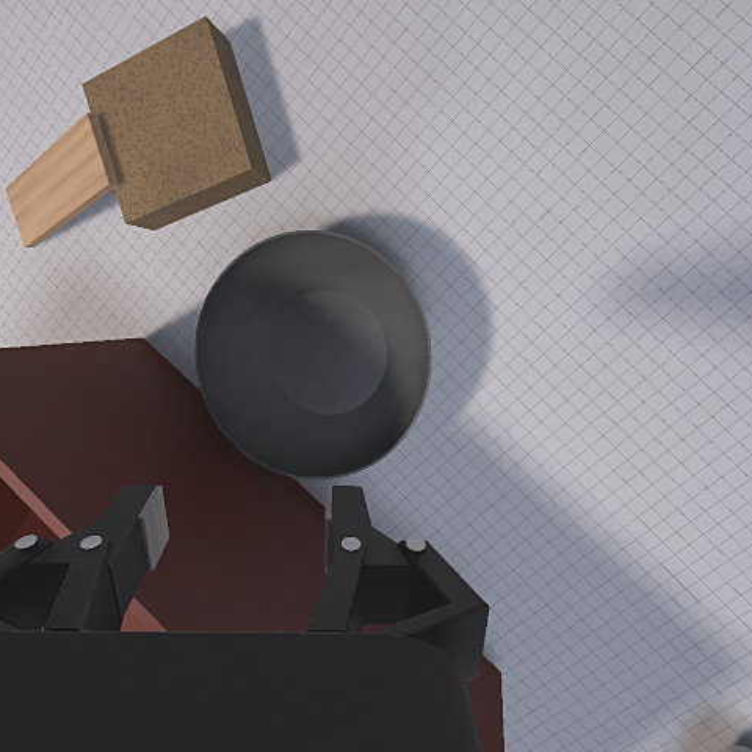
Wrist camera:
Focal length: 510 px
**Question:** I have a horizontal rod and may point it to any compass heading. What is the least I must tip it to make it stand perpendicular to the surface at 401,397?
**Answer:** 43°.

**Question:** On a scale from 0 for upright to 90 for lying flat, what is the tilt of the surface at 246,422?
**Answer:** 36°.

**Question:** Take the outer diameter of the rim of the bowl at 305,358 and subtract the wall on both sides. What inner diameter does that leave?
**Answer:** 14.6 cm.

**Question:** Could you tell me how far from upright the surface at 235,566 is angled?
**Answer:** 0°.

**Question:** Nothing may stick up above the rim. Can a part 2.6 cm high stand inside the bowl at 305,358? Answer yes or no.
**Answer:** Yes.

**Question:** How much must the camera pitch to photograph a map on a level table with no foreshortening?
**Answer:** 14°.

